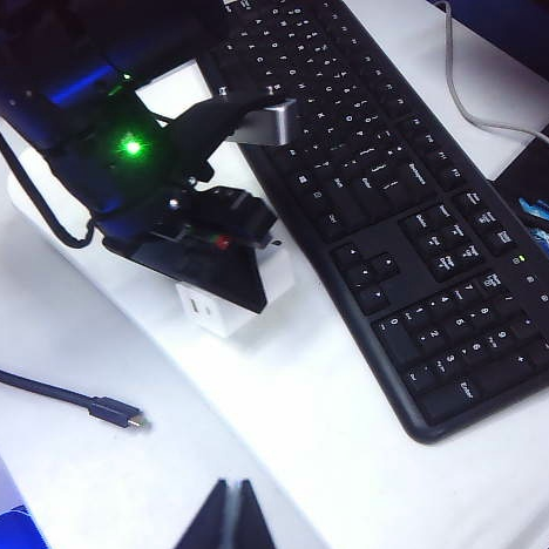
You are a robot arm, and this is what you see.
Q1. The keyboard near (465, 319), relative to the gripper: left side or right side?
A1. right

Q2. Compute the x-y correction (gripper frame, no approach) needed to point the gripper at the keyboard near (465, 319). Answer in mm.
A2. 127 millimeters to the right, then 130 millimeters down

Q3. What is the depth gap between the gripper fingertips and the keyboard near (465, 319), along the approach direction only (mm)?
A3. 234 millimeters

